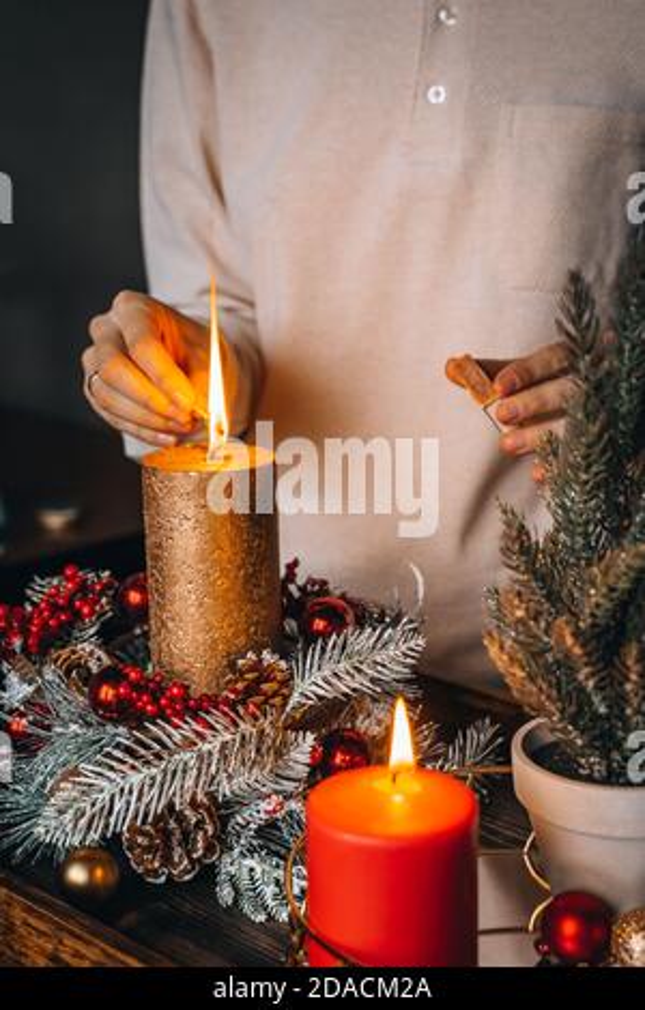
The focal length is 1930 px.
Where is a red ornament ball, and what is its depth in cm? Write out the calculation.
Position in the image: (577, 929)
Opposite edges: (564, 892), (588, 963)
Apparent span = sqrt((588 - 564)**2 + (963 - 892)**2) = 75 px
True span ~ 3.1 cm
Distance = focal length * true span / apparent span = 1930 * 3.1 / 75 = 79.8 cm
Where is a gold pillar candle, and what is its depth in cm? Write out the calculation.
Position in the image: (209, 559)
Opposite edges: (205, 448), (209, 690)
Apparent span = sqrt((209 - 205)**2 + (690 - 448)**2) = 242 px
True span ~ 12.2 cm
Distance = focal length * true span / apparent span = 1930 * 12.2 / 242 = 97.3 cm
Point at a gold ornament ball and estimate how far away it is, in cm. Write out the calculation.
Position in the image: (89, 875)
Opposite edges: (61, 873), (119, 877)
Apparent span = sqrt((119 - 61)**2 + (877 - 873)**2) = 58 px
True span ~ 2.7 cm
Distance = focal length * true span / apparent span = 1930 * 2.7 / 58 = 89.8 cm
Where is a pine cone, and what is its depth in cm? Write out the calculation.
Position in the image: (175, 843)
Opposite edges: (132, 864), (218, 819)
Apparent span = sqrt((218 - 132)**2 + (864 - 819)**2) = 97 px
True span ~ 4.6 cm
Distance = focal length * true span / apparent span = 1930 * 4.6 / 97 = 91.5 cm
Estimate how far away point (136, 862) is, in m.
0.909
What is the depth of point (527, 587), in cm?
84.2
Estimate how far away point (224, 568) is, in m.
0.962
